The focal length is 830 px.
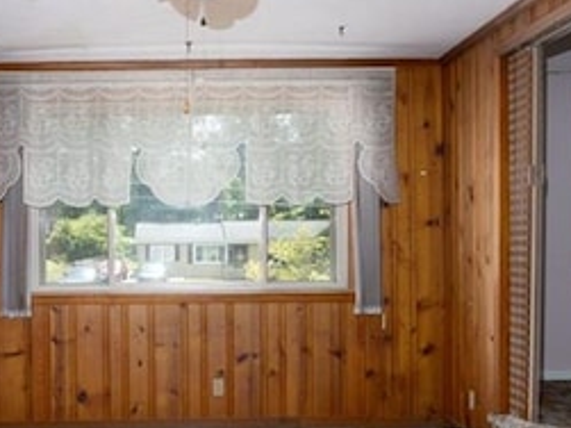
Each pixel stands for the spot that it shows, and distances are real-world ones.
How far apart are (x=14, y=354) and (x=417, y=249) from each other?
2.84 m

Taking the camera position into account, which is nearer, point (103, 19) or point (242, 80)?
point (103, 19)

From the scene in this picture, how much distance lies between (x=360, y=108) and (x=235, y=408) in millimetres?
2196

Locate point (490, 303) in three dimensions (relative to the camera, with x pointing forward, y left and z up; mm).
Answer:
(4998, -1186, -533)

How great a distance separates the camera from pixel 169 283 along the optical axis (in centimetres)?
569

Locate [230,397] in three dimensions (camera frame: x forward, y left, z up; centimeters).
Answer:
(560, 38, -125)

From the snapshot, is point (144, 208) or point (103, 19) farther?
point (144, 208)

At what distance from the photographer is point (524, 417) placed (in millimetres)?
4584

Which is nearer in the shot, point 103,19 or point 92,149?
point 103,19

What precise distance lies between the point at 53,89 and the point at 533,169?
3.08 meters

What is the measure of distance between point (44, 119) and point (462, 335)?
3114 millimetres

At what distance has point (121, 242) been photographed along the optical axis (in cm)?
566

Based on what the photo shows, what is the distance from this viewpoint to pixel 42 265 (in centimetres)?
562

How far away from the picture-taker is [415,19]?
4.84 metres

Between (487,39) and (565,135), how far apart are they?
5.27 feet

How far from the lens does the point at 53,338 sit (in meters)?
5.50

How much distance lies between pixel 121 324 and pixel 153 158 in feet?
3.76

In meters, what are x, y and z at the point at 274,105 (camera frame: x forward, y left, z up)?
(5.66, 0.09, 0.72)

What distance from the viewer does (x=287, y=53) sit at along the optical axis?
18.3 feet

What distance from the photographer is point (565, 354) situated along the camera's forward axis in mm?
6322

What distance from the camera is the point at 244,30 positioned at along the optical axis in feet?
16.3
